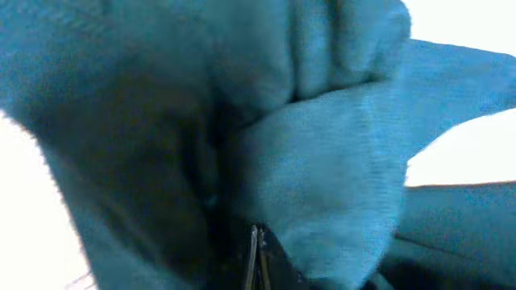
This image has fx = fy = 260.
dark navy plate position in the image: Dark navy plate not visible
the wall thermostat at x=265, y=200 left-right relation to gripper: Not in view
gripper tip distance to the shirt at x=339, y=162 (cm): 4.5
